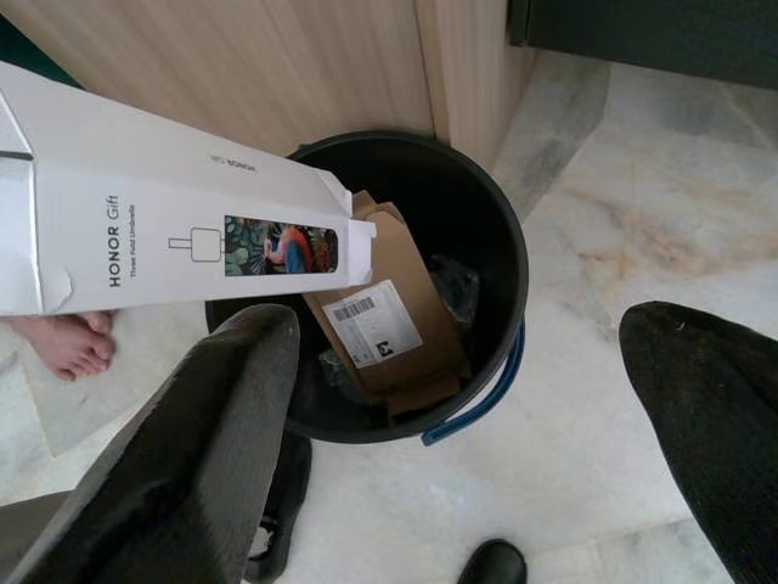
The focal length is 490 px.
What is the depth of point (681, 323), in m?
0.082
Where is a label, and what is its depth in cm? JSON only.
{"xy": [371, 321], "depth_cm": 57.2}
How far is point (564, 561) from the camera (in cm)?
58.2
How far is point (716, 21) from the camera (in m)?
0.419
